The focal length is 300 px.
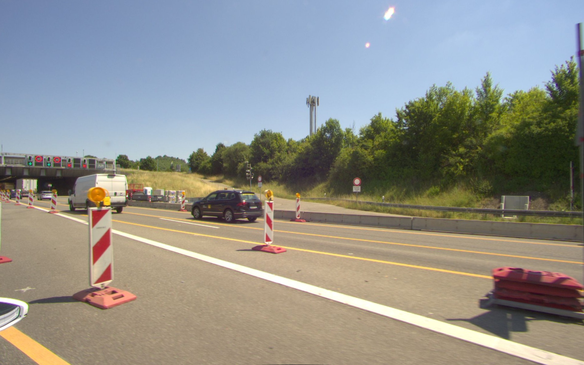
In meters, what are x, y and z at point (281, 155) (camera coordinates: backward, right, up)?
(-60.43, -2.21, 6.36)

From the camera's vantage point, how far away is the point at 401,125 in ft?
125

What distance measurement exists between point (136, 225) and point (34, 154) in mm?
71430

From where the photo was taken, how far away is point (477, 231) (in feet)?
39.0

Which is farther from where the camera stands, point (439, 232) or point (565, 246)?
point (439, 232)

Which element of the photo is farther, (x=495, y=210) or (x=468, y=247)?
(x=495, y=210)

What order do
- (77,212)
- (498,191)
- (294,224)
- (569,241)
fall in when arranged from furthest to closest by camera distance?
(498,191) → (77,212) → (294,224) → (569,241)

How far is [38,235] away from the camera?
33.7ft

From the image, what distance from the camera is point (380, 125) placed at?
41450mm

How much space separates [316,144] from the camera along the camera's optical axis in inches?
2053

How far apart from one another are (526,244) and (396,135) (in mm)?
25951

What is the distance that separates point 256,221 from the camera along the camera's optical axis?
16290mm

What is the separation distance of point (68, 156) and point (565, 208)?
281 feet

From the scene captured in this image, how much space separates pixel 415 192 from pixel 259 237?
2240 centimetres

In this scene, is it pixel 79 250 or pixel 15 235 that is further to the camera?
pixel 15 235

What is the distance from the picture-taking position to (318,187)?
46.8 metres

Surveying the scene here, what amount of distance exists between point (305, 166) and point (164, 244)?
147 ft

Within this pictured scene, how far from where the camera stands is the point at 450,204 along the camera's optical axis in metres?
23.4

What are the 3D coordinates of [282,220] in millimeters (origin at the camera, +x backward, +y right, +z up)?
(-17881, -586, -1834)

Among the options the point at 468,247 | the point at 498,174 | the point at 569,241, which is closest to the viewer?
the point at 468,247

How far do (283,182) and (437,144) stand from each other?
1201 inches

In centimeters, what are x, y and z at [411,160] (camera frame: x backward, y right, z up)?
(-3328, 1324, 299)

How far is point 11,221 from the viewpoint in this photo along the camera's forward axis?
14.7 m
